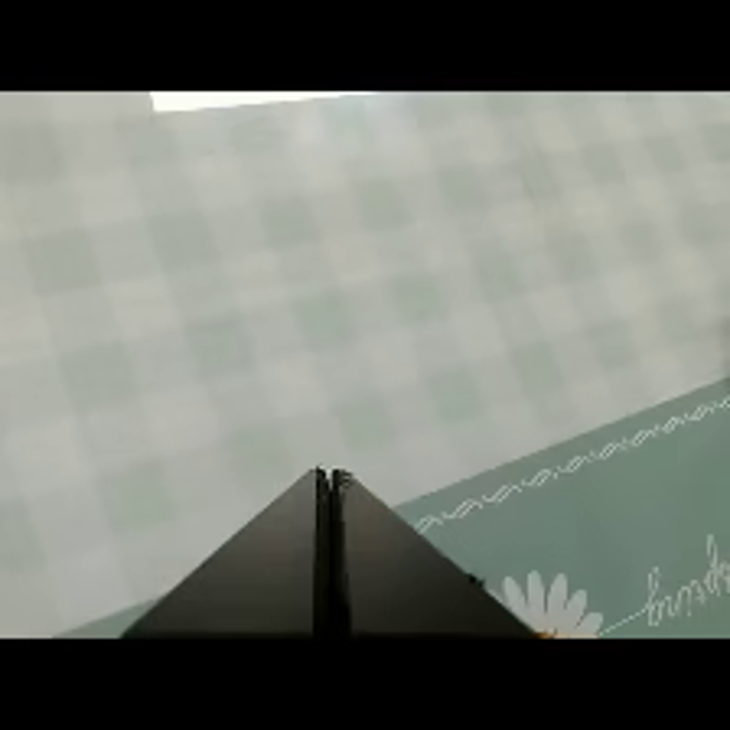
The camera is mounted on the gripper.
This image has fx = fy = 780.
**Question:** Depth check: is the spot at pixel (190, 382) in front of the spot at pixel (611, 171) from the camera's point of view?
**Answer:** yes

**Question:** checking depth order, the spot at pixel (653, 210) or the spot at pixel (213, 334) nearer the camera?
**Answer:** the spot at pixel (213, 334)

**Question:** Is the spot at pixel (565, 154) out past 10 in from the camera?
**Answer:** yes

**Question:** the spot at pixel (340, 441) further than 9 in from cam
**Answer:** yes

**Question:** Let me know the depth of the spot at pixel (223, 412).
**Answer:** 19.4 in

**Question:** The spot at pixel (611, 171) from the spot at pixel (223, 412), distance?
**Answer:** 16.5 in

